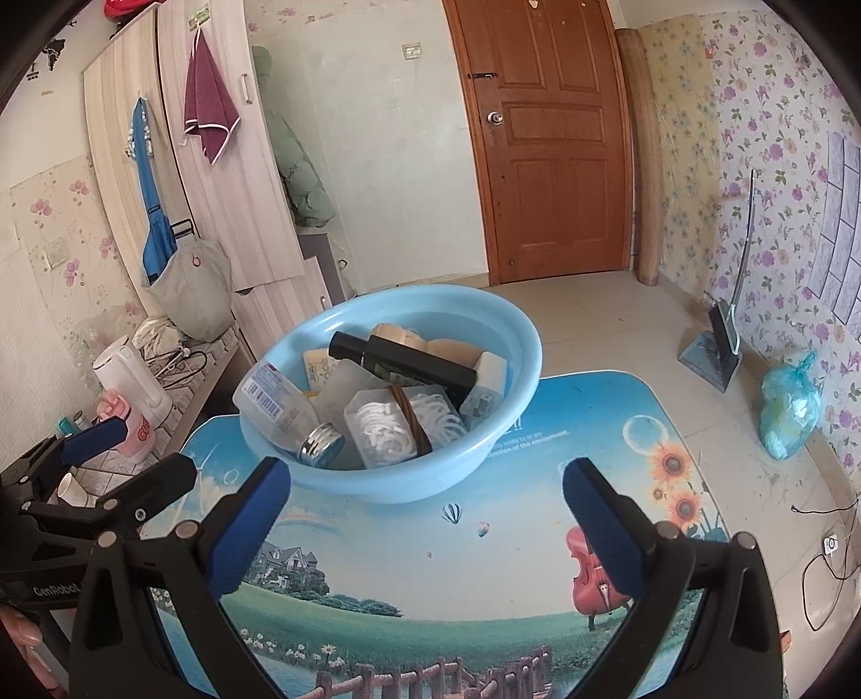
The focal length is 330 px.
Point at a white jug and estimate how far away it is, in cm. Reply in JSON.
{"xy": [145, 389], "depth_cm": 52.3}
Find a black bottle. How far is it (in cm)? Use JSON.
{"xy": [402, 365], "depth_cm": 24.0}
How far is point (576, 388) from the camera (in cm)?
32.1
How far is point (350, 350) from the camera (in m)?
0.252
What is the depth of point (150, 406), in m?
0.546
